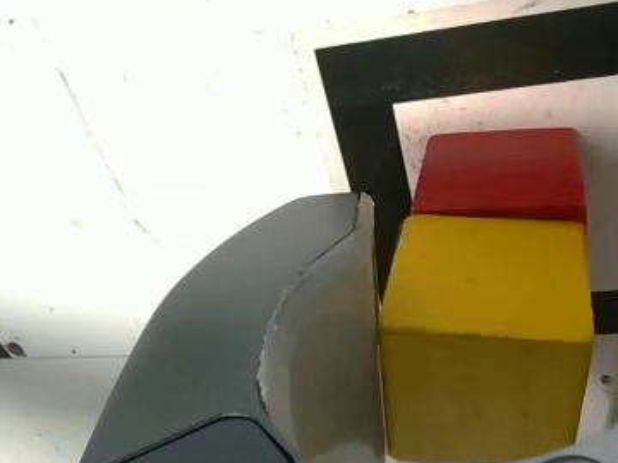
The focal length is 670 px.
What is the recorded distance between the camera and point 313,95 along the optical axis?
19.1 centimetres

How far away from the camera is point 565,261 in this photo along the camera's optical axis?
0.13 meters

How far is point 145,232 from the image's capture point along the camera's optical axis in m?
0.24

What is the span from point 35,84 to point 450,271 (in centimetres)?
14.7

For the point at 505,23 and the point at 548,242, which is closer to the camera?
the point at 548,242

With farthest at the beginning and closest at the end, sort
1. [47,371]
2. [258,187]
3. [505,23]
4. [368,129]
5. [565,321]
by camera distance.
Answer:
[47,371] → [258,187] → [368,129] → [505,23] → [565,321]

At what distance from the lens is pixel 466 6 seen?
16.7 cm

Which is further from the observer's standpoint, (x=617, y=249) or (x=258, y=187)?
(x=258, y=187)

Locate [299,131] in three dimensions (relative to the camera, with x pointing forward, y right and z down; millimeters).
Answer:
(199, -2, -29)

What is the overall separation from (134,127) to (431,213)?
0.342ft

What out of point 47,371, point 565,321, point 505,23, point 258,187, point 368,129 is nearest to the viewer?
point 565,321

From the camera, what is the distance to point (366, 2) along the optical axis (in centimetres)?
17.3

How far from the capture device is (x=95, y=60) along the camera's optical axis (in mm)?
203

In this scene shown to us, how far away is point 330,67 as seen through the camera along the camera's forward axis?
18.5 cm

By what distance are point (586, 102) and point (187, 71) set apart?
0.363ft

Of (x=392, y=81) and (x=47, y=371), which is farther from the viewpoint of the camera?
(x=47, y=371)

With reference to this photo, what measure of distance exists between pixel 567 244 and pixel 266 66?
0.319 ft

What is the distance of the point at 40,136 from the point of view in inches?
8.83

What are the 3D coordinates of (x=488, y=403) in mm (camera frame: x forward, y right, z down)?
(126, 35, 33)

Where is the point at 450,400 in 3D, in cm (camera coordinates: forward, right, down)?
(12.8, 2.8, 3.3)

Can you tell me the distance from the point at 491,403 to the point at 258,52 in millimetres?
115

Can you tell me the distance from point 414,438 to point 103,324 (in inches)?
6.70

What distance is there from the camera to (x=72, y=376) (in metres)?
0.29
